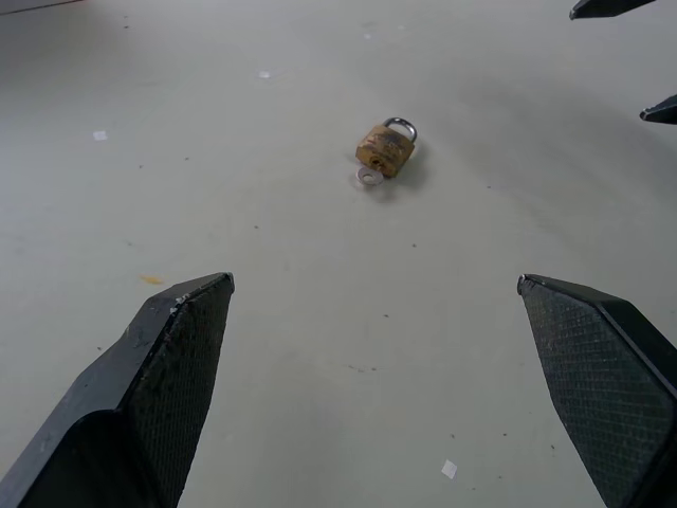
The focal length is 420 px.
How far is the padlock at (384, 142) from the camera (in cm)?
21.9
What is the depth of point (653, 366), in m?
0.061
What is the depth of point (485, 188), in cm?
22.4
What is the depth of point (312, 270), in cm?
16.9
